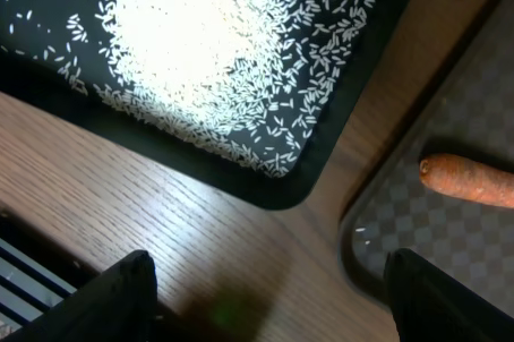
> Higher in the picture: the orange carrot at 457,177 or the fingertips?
the orange carrot at 457,177
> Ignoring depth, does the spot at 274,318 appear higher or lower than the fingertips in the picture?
lower
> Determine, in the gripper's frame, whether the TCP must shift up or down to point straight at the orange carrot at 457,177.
down
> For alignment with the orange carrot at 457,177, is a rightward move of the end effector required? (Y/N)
Y
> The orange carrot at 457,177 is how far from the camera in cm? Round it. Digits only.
24
